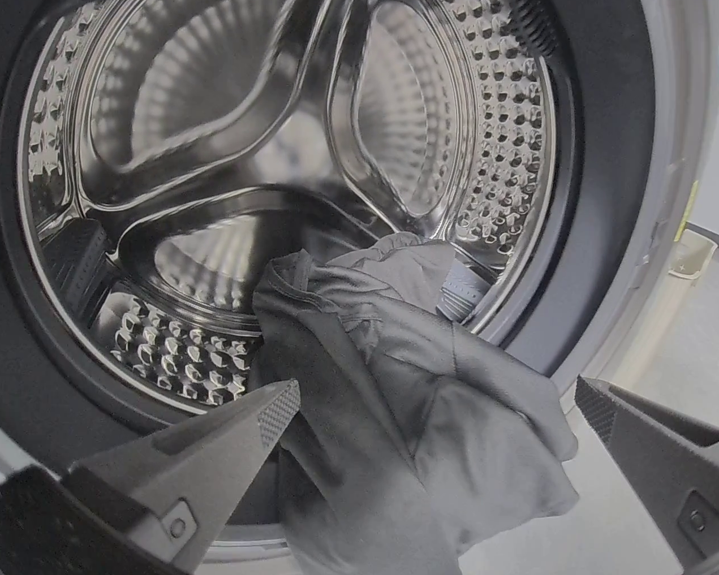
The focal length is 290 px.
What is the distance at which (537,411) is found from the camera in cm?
17.1

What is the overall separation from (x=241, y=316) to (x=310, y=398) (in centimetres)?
26.8

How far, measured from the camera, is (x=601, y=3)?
0.179ft

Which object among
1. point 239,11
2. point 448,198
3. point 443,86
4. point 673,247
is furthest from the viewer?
point 448,198

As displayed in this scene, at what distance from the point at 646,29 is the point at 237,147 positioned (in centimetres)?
34.4

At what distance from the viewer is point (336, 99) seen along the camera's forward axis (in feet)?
0.935

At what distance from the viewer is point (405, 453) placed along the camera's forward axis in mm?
165

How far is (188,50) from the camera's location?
23.2 cm

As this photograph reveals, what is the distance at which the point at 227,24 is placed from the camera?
22.4cm

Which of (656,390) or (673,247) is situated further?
(656,390)

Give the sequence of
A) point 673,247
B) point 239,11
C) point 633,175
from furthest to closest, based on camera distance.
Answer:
point 239,11
point 673,247
point 633,175

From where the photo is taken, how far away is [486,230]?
0.376 metres

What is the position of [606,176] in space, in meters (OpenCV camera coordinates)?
(0.142, -0.061, 0.122)

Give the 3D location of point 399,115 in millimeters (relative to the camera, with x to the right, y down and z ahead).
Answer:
(44, -225, 341)

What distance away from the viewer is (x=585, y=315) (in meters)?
0.160

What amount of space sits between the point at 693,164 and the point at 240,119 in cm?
41.6

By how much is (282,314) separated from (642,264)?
0.953 ft

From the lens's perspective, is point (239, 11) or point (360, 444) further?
point (239, 11)

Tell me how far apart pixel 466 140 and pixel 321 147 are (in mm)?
215

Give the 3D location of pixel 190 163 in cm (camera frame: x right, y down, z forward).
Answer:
(-19.1, -12.5, 29.1)

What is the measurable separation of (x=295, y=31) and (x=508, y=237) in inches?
13.63

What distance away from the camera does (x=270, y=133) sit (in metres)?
0.289

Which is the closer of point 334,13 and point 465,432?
point 465,432
